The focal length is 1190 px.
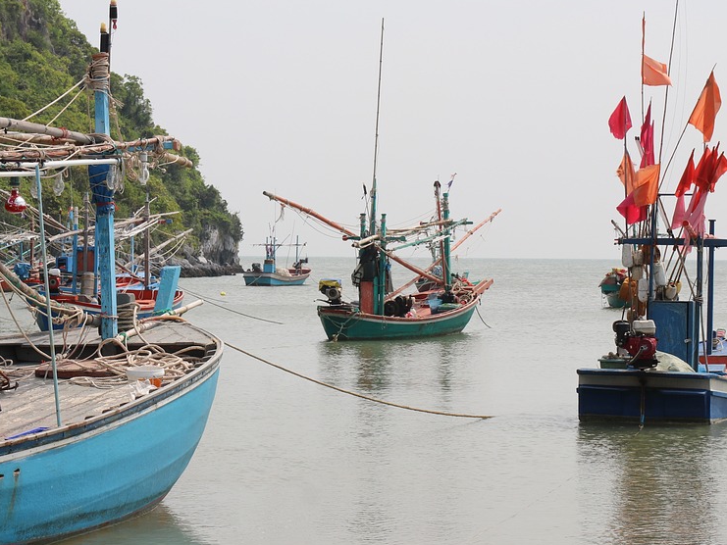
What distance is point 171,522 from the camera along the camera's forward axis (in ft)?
45.8

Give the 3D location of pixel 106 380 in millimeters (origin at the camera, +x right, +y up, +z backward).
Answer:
(-3122, -1317, -14354)

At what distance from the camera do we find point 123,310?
17.1 meters

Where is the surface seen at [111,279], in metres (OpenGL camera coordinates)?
(-3.54, -0.10, -16.54)

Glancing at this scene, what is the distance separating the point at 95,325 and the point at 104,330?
4.78ft

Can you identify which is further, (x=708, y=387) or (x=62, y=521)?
(x=708, y=387)

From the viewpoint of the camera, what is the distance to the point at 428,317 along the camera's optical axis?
4341cm

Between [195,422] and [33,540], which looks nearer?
[33,540]

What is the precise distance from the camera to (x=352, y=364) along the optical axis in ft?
113

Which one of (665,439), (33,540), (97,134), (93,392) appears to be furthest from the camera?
(665,439)

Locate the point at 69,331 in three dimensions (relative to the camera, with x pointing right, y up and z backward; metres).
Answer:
(-4.37, -0.88, -17.49)

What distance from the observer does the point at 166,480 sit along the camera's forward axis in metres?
14.2

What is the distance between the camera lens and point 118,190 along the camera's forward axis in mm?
16768

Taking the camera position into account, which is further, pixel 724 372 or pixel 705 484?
pixel 724 372

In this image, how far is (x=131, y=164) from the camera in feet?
54.2

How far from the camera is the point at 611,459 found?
742 inches

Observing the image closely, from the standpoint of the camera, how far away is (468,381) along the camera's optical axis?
3067 centimetres

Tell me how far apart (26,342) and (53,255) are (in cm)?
6069

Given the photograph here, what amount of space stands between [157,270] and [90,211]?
1804 centimetres

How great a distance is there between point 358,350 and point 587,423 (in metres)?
17.1

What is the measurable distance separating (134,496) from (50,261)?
54.6m

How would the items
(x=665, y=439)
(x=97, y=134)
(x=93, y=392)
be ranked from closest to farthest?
1. (x=93, y=392)
2. (x=97, y=134)
3. (x=665, y=439)

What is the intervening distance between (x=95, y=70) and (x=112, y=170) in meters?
1.56
